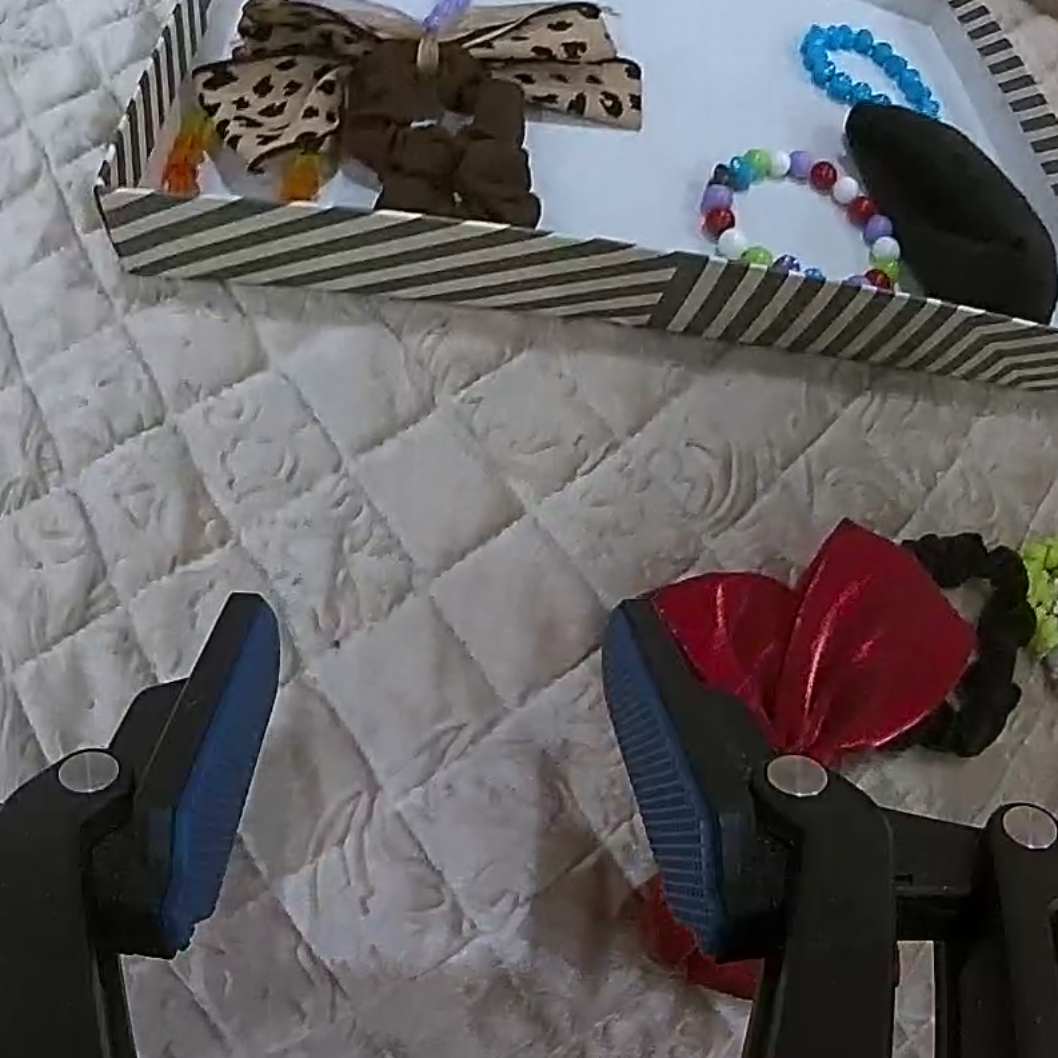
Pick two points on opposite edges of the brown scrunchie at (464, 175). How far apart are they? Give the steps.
True size ≈ 5.3 cm
Opposite edges: (343, 116), (524, 140)
Apparent size = √((524 - 343)² + (140 - 116)²) = 183 px
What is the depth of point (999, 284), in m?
0.20
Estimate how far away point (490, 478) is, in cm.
19.6
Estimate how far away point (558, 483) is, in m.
0.20
